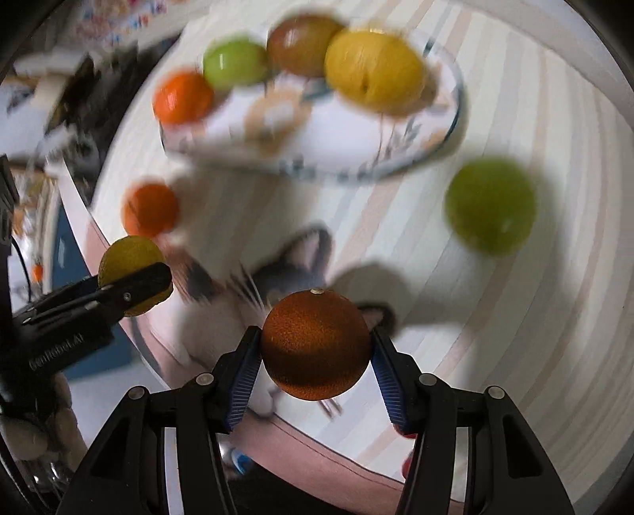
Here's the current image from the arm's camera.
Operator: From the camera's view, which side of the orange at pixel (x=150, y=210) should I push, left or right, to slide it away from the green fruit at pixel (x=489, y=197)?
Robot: right
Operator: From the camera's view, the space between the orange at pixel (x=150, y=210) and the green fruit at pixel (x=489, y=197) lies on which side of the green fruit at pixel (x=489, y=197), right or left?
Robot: left
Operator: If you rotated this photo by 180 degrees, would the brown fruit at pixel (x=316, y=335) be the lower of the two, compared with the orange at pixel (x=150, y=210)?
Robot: no
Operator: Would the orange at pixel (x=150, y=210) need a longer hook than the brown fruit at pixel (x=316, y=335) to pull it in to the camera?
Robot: yes
